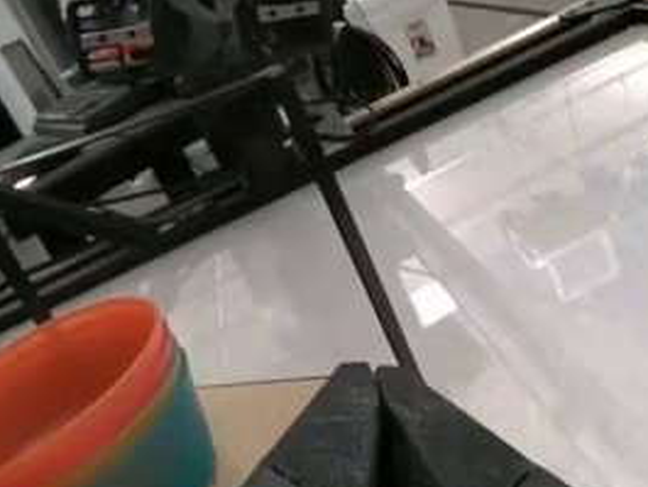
Input: which one is more distant the spot at pixel x=128, y=351 or the spot at pixel x=213, y=270
Output: The spot at pixel x=213, y=270
Input: How much is the distance from the spot at pixel x=341, y=165 to the spot at pixel x=57, y=307?
Output: Approximately 31.7cm
Input: From where this photo was taken, how far away is the spot at pixel x=103, y=382?
Output: Approximately 33.5cm
